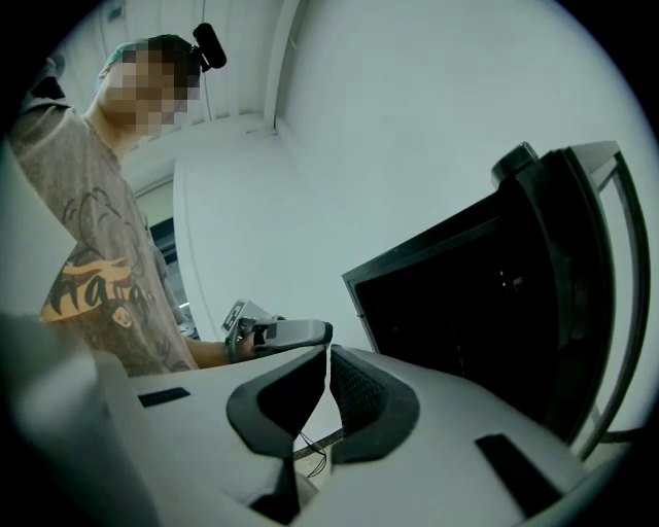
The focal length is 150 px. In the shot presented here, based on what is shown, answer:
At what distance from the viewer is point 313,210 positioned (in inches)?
43.10

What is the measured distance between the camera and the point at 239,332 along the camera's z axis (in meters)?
0.21

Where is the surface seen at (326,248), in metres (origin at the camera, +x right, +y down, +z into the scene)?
(-0.017, -0.122, 1.051)

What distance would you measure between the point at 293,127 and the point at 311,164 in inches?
17.78

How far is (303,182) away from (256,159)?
46.9cm

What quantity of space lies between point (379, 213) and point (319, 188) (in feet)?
1.68

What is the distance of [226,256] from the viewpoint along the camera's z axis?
85.0cm

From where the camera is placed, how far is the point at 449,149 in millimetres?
353

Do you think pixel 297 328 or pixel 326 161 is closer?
pixel 297 328

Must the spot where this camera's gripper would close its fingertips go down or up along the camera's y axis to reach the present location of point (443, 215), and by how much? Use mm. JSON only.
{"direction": "up", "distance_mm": 231}

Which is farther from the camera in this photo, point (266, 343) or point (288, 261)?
point (288, 261)

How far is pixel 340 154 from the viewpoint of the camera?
0.76 meters

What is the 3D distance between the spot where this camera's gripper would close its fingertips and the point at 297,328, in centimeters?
7.7

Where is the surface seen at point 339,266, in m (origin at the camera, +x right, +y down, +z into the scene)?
(0.067, -0.003, 1.051)

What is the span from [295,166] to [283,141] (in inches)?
13.40

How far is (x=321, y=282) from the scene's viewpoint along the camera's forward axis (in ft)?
3.29

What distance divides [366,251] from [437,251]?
680mm

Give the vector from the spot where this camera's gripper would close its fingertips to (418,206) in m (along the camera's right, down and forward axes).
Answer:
(0.345, -0.282, 0.416)

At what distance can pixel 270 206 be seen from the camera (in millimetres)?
1019

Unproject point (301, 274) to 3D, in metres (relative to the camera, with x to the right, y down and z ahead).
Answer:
(-0.179, 0.050, 0.976)

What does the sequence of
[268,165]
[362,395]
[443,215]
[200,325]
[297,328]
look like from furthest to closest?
1. [268,165]
2. [200,325]
3. [443,215]
4. [297,328]
5. [362,395]

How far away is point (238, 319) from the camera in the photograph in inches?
8.18

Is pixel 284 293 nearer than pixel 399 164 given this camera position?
No

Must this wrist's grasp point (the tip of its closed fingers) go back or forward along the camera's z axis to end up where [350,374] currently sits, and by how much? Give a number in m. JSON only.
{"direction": "back", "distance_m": 0.028}

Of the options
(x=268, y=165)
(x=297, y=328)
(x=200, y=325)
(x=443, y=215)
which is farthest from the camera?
(x=268, y=165)

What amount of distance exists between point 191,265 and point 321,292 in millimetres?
841

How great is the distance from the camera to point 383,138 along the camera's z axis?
0.53 meters
